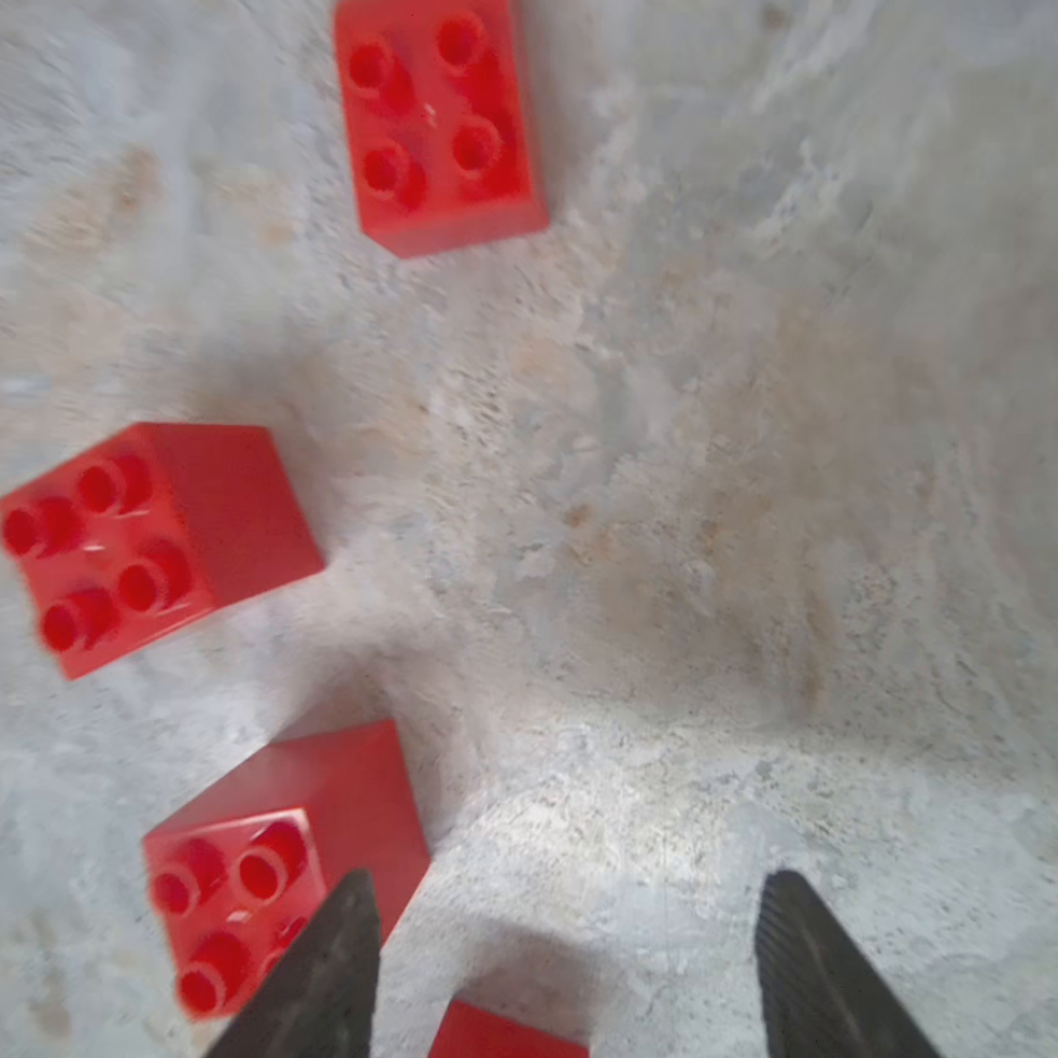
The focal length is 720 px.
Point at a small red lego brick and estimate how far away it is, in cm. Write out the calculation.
Position in the image: (160, 529)
Endpoints: (112, 438), (193, 621)
Size in pixels = sqrt((193 - 112)^2 + (621 - 438)^2) = 200 px
True size ≈ 3.1 cm
Distance from the camera = focal length * true size / size in pixels = 720 * 3.1 / 200 = 11.2 cm
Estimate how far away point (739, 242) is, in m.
0.14
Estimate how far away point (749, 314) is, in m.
0.14
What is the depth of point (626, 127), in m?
0.14
